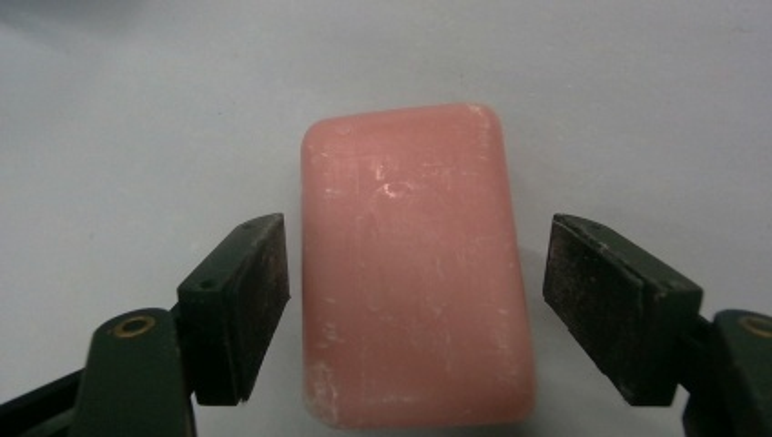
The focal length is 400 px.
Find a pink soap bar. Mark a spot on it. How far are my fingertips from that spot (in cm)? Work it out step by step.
Where the fingertips would meet: at (416, 241), depth ≈ 11.2 cm
Pink soap bar: at (419, 355), depth ≈ 8.4 cm
Ahead = object depth − fingertip depth = 8.4 − 11.2 = -2.8 cm
Right of the fingertips ≈ -0.2 cm
Down from the fingertips ≈ 2.3 cm
Total distance = √(ahead² + right² + down²) = √((-2.8)² + (-0.2)² + 2.3²) = 3.6 cm
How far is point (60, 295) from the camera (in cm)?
12.8
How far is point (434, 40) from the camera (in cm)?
13.3
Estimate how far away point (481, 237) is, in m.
0.088
